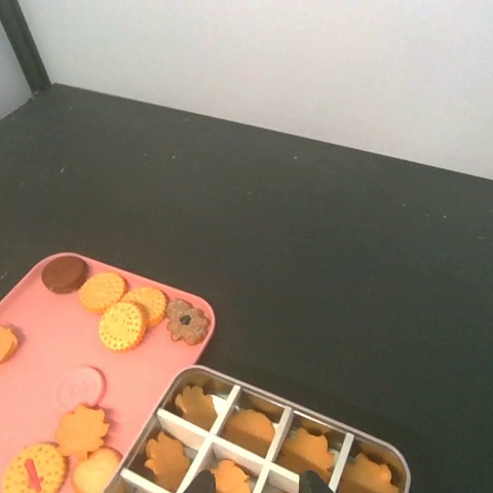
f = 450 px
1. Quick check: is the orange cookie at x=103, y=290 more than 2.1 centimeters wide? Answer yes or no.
yes
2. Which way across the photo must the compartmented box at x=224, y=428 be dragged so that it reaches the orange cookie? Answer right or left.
left
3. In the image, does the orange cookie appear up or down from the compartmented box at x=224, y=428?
up
